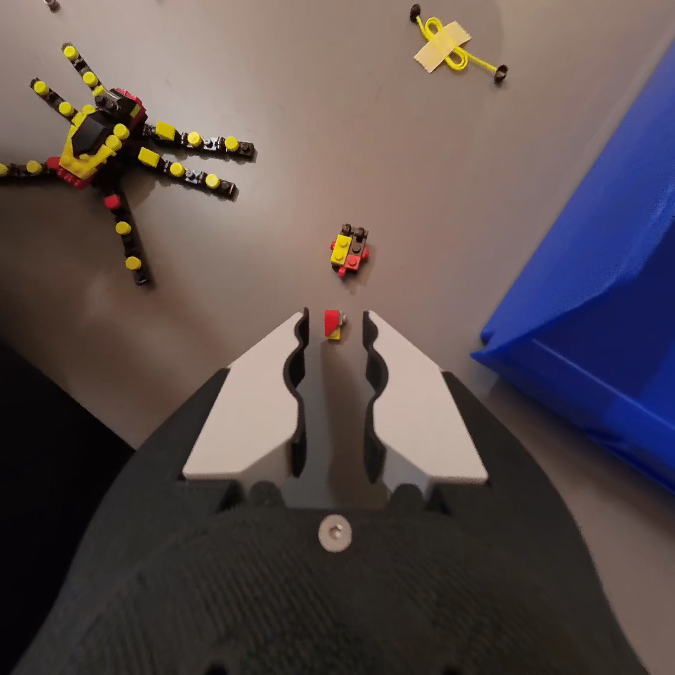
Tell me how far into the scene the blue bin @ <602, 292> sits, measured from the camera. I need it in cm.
7 centimeters
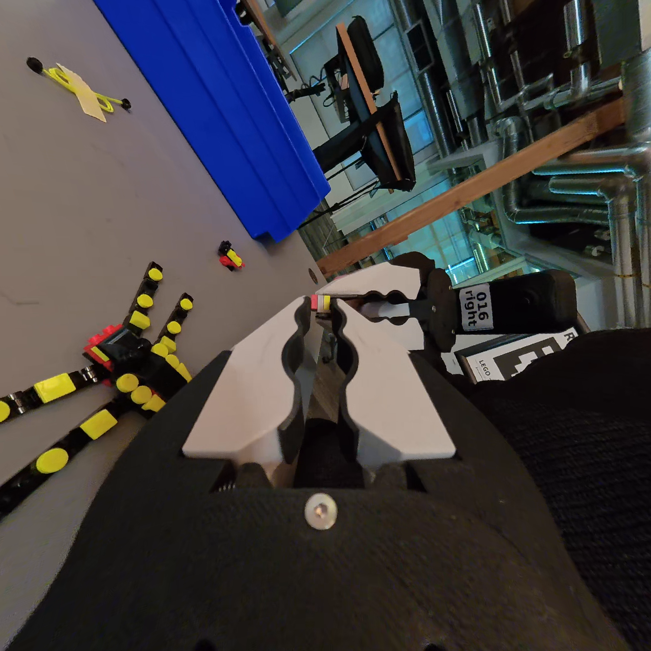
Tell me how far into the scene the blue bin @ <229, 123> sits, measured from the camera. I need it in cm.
29 centimeters
